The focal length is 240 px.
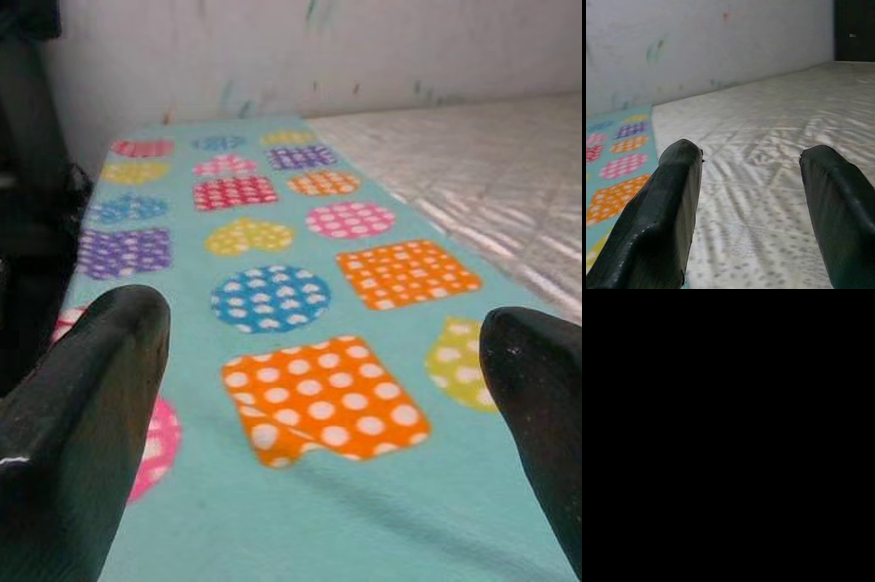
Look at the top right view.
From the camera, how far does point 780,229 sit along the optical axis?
0.366 m

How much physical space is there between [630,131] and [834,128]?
0.739 m

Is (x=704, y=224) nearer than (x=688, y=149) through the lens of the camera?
No

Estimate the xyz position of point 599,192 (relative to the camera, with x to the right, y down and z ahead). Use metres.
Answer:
(-0.303, 0.112, 0.572)

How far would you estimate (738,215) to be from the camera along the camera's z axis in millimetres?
410

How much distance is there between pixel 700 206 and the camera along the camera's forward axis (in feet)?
1.481

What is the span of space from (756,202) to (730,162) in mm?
173

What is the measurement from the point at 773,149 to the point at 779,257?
0.319 meters

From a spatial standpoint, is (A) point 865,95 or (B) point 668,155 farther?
(A) point 865,95

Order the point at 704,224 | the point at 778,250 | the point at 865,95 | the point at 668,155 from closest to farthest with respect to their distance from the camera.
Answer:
1. the point at 668,155
2. the point at 778,250
3. the point at 704,224
4. the point at 865,95

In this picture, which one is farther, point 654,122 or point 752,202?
point 654,122

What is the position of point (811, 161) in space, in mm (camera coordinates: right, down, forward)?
(30, 6, 92)

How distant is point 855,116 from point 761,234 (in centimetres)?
50.6

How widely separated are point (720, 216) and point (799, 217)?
130 mm

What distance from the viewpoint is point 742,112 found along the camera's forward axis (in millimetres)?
940

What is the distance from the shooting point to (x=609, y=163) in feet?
2.359

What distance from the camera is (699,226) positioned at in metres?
0.405

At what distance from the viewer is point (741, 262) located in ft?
1.067

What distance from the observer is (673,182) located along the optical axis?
0.069 metres

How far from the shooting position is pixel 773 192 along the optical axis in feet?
1.471

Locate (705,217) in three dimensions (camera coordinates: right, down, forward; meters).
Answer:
(-0.042, 0.124, 0.424)

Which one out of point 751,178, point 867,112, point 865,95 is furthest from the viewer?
point 865,95
